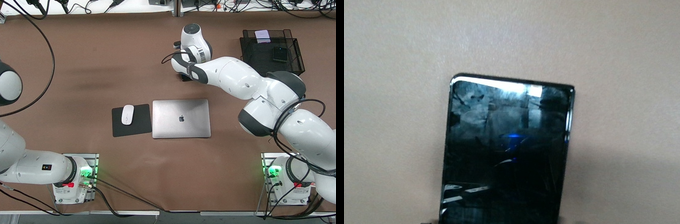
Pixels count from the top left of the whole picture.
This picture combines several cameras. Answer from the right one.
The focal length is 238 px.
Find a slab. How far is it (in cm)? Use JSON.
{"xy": [503, 187], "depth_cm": 14.2}
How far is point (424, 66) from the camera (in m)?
0.144
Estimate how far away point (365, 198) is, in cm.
15.3
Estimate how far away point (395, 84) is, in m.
0.145
